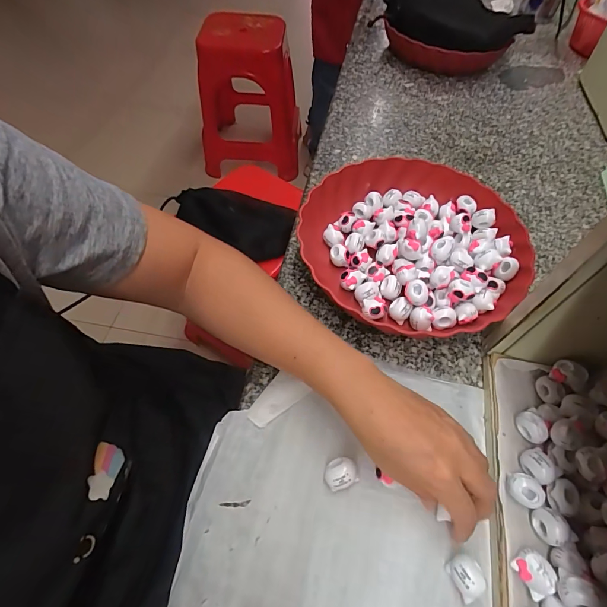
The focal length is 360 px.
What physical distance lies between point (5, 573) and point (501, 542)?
31.8cm

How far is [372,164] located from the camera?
44.3 centimetres

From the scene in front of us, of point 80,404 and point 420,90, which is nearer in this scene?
point 80,404

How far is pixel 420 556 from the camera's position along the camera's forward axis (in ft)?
0.858

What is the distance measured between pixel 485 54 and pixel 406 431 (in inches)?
27.52

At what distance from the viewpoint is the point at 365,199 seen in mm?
449

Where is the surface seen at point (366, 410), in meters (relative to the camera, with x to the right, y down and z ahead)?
(0.045, 0.074, 0.249)

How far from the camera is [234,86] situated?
1.759m

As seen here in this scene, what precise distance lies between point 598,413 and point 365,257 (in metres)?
0.243

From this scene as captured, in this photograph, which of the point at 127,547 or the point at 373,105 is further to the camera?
the point at 373,105

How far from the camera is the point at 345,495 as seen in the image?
0.930 feet

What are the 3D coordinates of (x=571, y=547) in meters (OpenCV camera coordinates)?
(0.185, 0.169, 0.240)

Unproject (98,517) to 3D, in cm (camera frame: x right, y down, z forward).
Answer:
(-14.7, 15.3, 26.9)

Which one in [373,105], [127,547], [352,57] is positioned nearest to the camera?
[127,547]

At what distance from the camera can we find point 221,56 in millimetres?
1342

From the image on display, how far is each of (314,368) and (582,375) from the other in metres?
0.225

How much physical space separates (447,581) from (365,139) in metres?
0.544

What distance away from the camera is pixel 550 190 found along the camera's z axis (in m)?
0.491

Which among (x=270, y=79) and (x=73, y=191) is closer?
(x=73, y=191)

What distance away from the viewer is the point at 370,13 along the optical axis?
32.81 inches

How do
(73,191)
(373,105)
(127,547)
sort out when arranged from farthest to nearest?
(373,105)
(127,547)
(73,191)

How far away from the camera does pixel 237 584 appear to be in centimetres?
25.6

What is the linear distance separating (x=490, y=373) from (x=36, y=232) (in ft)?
1.196
